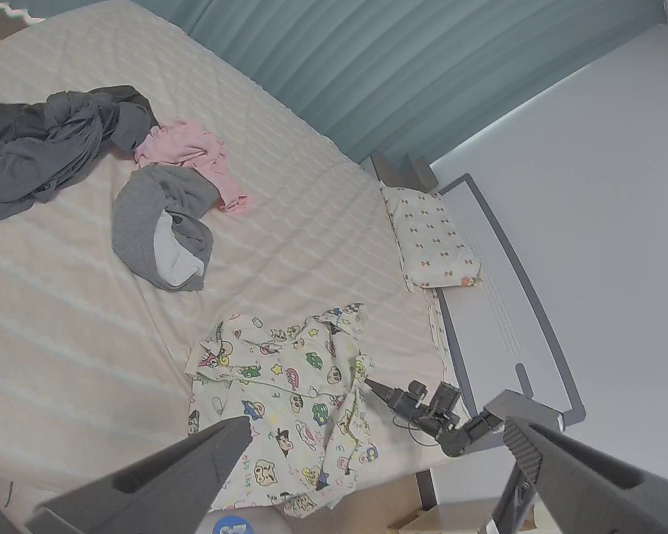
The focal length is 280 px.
Question: depth check: the surface at <337, 192> vs the surface at <515, 134>, which is farther
Answer: surface at <515, 134>

Question: What's the depth to the surface at <304, 437>? Measure in m. Leave out the unit.
Answer: 0.48

Question: Which is at less depth: the surface at <384, 150> or the surface at <444, 296>?
Answer: surface at <444, 296>

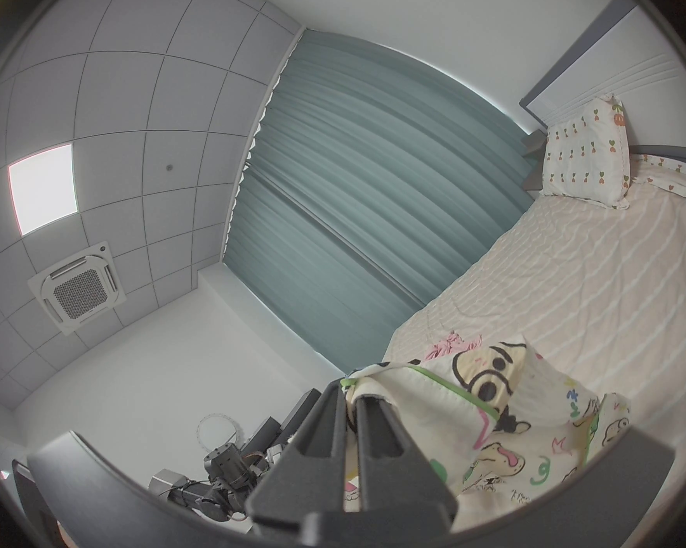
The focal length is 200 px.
Question: depth check: the surface at <226, 173> vs the surface at <411, 184>, which is farther
Answer: surface at <226, 173>

Question: What's the depth to the surface at <217, 206>? Measure in m. Leave out the unit.
Answer: 2.23

Question: Which is at less depth: the surface at <293, 182> or the surface at <219, 304>?
Answer: surface at <293, 182>

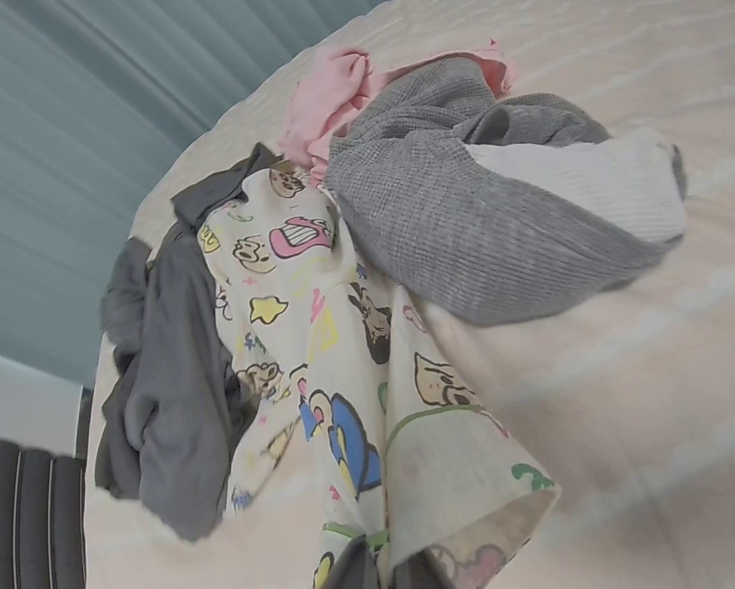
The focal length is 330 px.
Question: depth check: the surface at <275, 527> vs the surface at <149, 345>, which is farther
Answer: surface at <149, 345>

Question: What's the depth to the surface at <443, 344>? Measure in m. Leave out the unit.
Answer: 0.20

Question: Which is at less depth: the surface at <244, 148> or the surface at <372, 229>?
Answer: surface at <372, 229>

